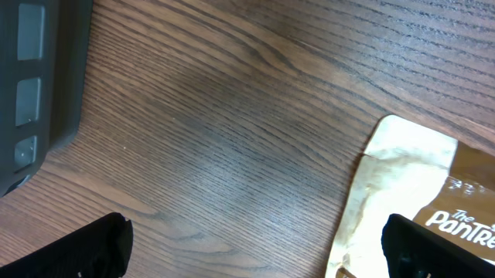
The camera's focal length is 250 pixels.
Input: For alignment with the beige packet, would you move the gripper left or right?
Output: right
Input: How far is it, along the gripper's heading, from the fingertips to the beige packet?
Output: 5.3 cm
